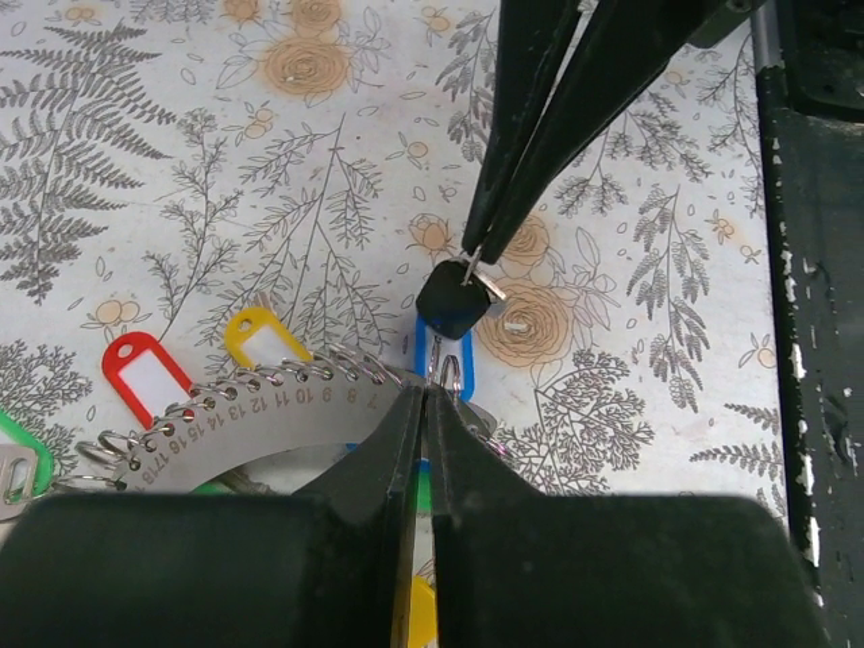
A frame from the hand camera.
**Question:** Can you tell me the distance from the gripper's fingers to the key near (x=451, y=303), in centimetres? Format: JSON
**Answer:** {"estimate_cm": 3.3}

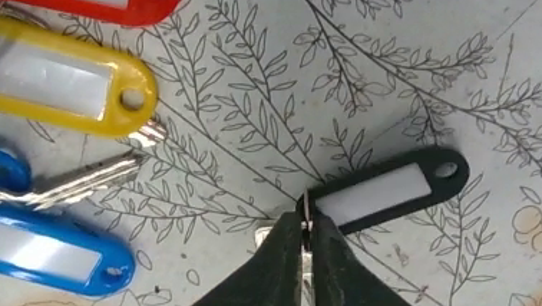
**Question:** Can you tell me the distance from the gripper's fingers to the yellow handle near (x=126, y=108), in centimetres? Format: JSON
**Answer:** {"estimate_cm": 5.6}

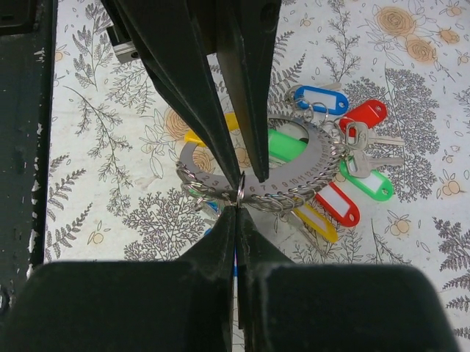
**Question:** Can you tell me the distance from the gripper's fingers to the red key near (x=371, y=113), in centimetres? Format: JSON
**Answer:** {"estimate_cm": 16.5}

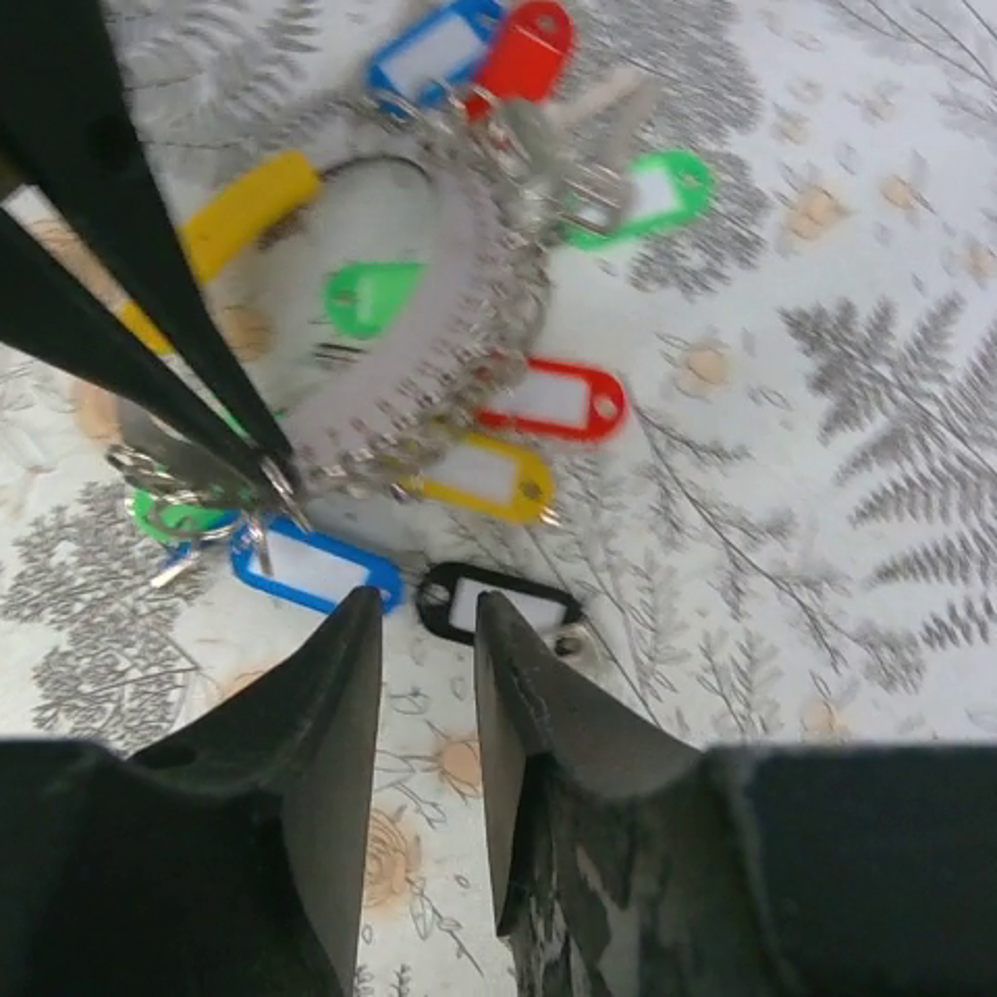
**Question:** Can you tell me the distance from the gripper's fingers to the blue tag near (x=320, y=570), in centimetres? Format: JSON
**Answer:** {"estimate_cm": 8.5}

